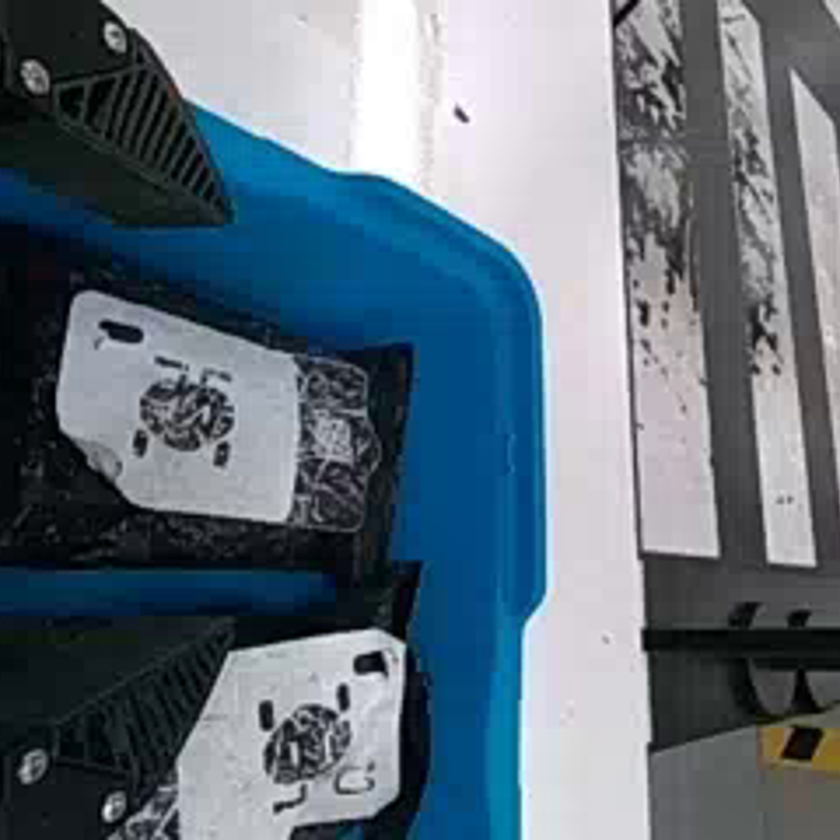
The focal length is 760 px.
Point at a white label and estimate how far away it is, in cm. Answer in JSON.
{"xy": [176, 397], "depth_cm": 20.5}
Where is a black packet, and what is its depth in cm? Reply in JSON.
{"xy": [12, 505], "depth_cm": 17.7}
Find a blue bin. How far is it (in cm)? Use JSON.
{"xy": [344, 257], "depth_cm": 23.5}
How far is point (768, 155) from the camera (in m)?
2.954
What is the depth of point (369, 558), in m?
0.247
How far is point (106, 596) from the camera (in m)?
0.200
